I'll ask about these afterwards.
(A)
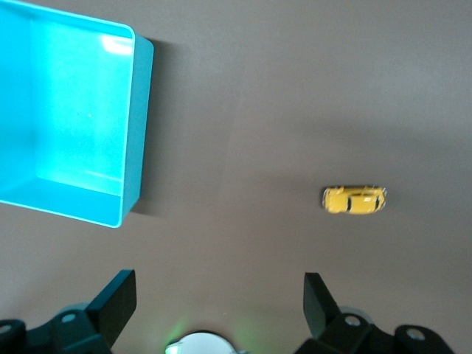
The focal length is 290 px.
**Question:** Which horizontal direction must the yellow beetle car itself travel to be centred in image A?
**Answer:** Left

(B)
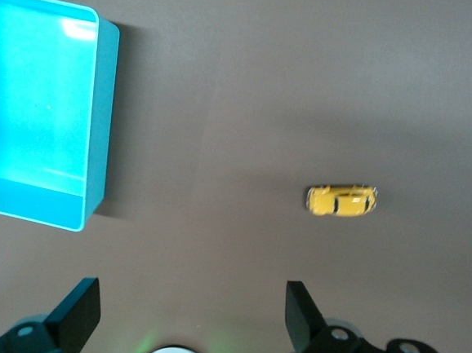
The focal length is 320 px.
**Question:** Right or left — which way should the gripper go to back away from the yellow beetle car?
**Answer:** Left

